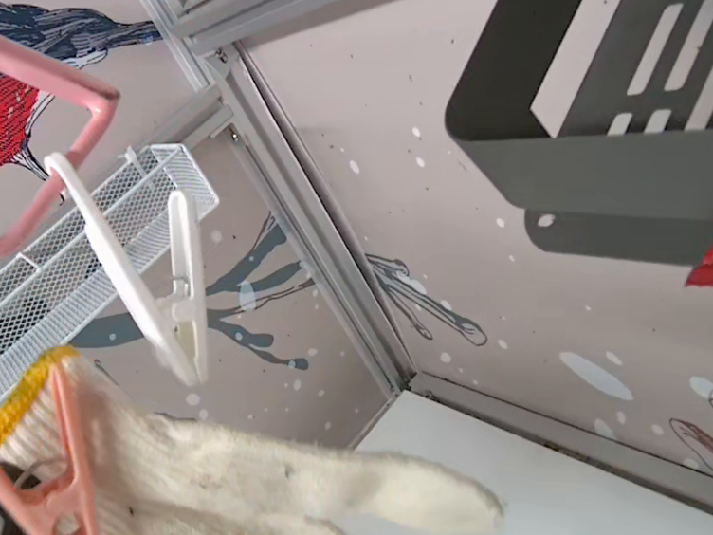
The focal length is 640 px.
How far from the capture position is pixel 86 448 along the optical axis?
0.179 metres

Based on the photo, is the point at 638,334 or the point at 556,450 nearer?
the point at 638,334

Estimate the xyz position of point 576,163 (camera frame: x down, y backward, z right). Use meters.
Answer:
(-0.026, -0.192, 0.061)

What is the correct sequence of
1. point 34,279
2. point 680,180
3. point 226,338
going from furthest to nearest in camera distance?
point 226,338, point 34,279, point 680,180

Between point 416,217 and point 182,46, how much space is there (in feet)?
0.841

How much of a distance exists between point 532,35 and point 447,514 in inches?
6.32

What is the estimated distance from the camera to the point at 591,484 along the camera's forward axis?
0.532m

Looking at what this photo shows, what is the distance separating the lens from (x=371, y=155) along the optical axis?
0.590m

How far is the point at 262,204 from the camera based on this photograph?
66.8 centimetres

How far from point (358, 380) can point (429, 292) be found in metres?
0.164

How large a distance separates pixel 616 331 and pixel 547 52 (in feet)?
1.033

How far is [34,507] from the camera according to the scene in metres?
0.178

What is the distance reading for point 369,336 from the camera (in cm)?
74.4

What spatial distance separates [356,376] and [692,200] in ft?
2.007

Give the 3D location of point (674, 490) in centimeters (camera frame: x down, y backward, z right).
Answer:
(16.5, -50.6, 24.5)

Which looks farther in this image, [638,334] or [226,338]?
[226,338]

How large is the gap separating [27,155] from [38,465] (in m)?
0.423

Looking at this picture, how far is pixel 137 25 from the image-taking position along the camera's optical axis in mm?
578

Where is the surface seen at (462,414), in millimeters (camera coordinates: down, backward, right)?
(148, -676, 109)

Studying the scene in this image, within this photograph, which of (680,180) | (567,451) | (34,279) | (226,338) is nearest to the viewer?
(680,180)

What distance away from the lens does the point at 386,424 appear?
69.6 cm

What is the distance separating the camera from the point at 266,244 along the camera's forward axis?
0.677 metres
